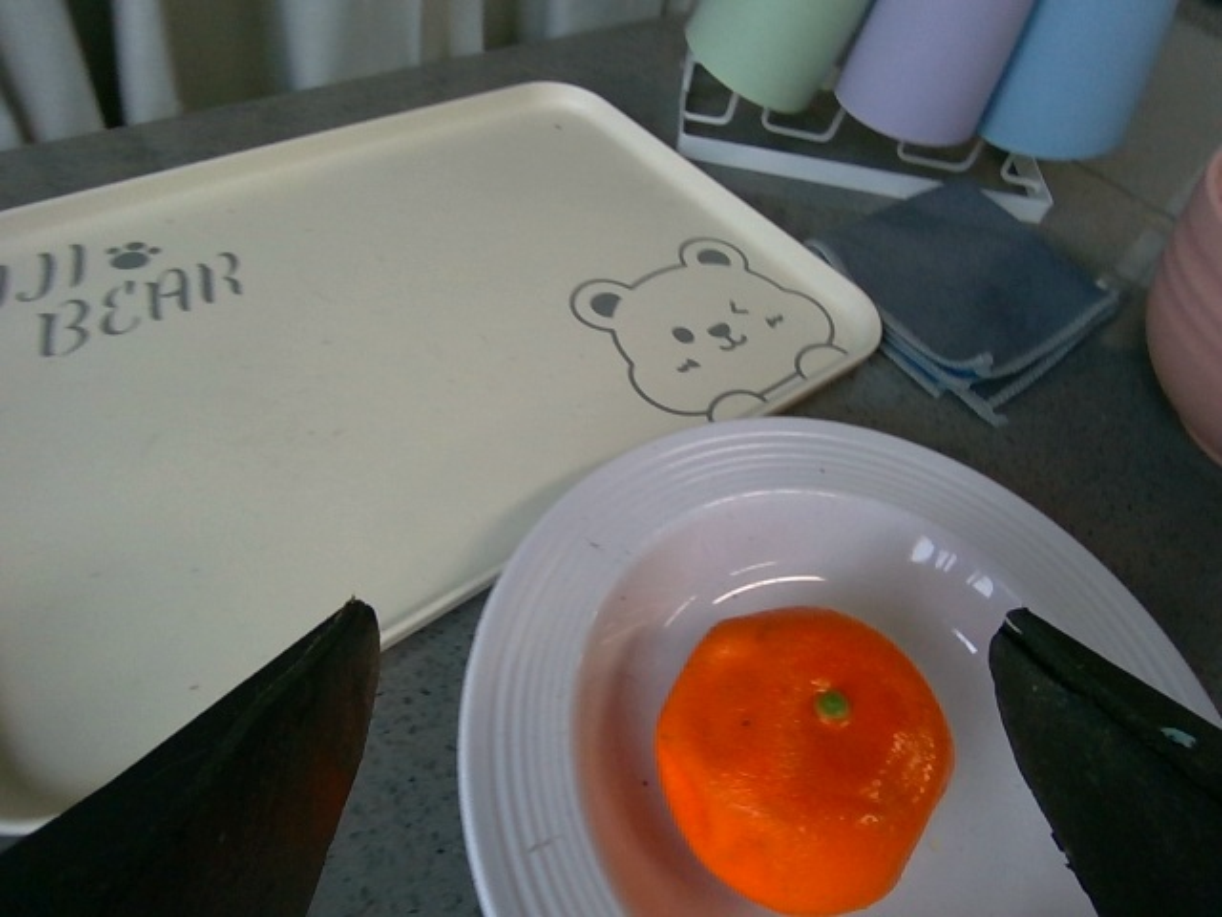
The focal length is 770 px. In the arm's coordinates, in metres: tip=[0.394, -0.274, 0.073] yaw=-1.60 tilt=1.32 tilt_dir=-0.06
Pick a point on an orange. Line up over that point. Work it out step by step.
Orange: pixel (804, 746)
Going straight down, the gripper lands at: (586, 884)
Error right in the picture ≈ 0.047 m
Error up in the picture ≈ 0.022 m
Picture right, in the arm's axes = (cos(yaw), sin(yaw)) = (cos(-1.60), sin(-1.60)) = (-0.029, -1.000)
Picture up, in the arm's axes = (-sin(yaw), cos(yaw)) = (1.000, -0.029)
Move = error right × picture right + error up × picture up = 0.047 × (-0.029, -1.000) + 0.022 × (1.000, -0.029) = (0.021, -0.048) m
New position = tip + move = (0.394, -0.274) + (0.021, -0.048) = (0.415, -0.322) m
Length of the move = √(0.021² + (-0.048)²) = 0.052 m
Lined up before moving (within 0.02 m)? 0.052 ≥ 0.02, so no
